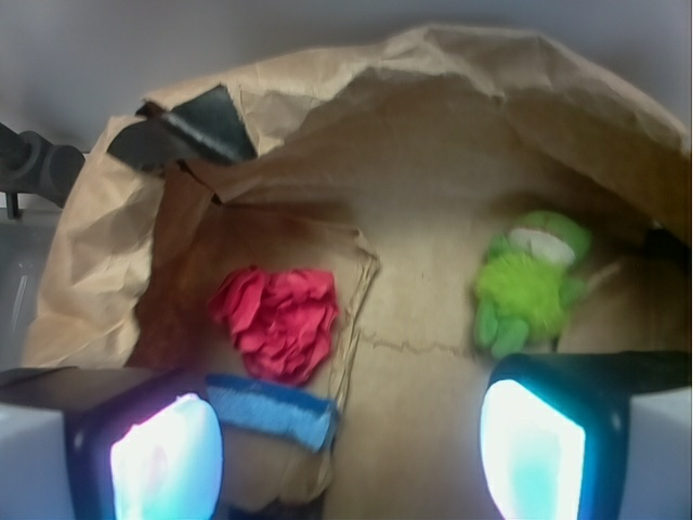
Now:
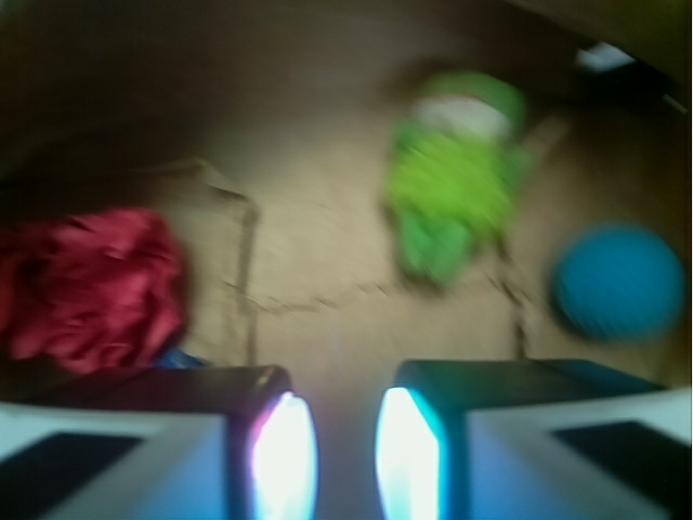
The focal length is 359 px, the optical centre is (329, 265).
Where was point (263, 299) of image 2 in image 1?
[367, 331]
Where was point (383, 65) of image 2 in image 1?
[495, 192]
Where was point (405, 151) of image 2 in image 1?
[496, 257]
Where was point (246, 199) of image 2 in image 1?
[375, 259]
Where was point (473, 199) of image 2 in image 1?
[536, 305]
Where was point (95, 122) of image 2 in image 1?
[292, 185]
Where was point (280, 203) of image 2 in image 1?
[397, 267]
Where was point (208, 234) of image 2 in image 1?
[343, 276]
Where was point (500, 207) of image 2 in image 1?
[555, 315]
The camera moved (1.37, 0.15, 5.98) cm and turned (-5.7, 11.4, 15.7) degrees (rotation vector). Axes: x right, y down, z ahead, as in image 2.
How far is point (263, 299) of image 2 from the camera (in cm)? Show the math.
Same point in image 1: (367, 331)
Lens distortion: small
Without the rotation = (367, 331) rotated by (5.7, -11.4, -15.7) degrees = (307, 292)
Shift in x = 307 - 263 = 44 px
Pixels from centre = 307 - 329 = -22 px
Depth = (focal length * move right - pixels from centre * move ahead) / shift = (359 * 1.37 - (-22) * 5.98) / 44 = (491.83 - (-131.56)) / 44 = 623.39 / 44 = 14.2 cm
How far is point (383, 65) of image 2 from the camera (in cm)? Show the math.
Same point in image 1: (495, 192)
Lens distortion: small
Without the rotation = (495, 192) rotated by (5.7, -11.4, -15.7) degrees = (390, 128)
Shift in y = 128 - 65 = 63 px
Pixels from centre = 128 - 265 = -137 px
Depth = (focal length * move down - pixels from centre * move ahead) / shift = (359 * 0.15 - (-137) * 5.98) / 63 = (53.85 - (-819.26)) / 63 = 873.11 / 63 = 13.9 cm
